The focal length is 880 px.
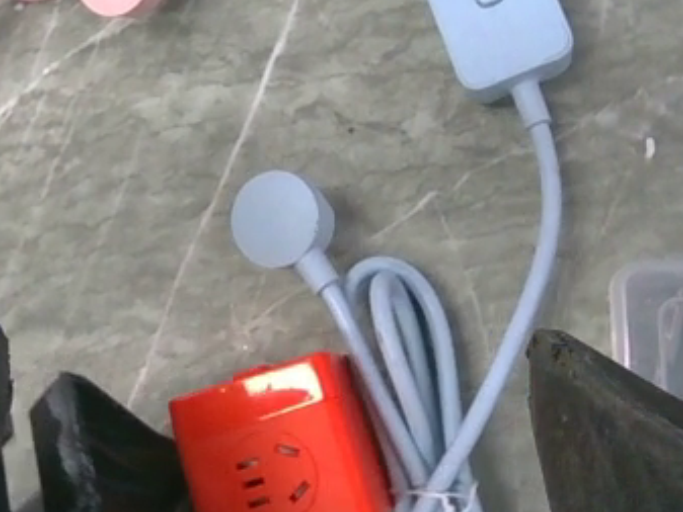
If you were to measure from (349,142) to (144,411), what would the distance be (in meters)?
0.139

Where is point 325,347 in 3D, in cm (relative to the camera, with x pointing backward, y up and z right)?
(-35.1, -3.6, -0.7)

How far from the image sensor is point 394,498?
326 mm

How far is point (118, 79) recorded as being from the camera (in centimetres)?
38.2

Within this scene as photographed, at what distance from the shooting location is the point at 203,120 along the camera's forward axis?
37.3cm

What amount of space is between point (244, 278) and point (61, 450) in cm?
12.3

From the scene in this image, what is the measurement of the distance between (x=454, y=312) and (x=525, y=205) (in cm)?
5.0

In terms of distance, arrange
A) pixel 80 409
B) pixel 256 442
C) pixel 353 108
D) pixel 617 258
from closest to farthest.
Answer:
pixel 80 409, pixel 256 442, pixel 617 258, pixel 353 108

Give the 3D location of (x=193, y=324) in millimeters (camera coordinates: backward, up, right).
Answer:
(-361, -28, -61)

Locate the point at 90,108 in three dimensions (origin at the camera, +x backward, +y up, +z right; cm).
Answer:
(-38.2, 6.5, -11.1)

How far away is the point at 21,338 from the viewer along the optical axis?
0.372 m

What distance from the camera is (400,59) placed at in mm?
363

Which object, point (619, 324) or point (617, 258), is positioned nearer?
point (619, 324)

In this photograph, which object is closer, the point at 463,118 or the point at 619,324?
the point at 619,324

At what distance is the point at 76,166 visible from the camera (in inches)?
14.93

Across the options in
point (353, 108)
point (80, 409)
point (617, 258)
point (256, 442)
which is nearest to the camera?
point (80, 409)

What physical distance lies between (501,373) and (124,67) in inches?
8.13

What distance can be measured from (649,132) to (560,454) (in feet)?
0.791

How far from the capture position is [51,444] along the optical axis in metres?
0.260

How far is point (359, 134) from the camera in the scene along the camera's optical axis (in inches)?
14.21

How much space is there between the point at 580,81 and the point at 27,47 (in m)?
0.242

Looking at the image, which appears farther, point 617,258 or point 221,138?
point 221,138

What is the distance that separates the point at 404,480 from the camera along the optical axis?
322 mm
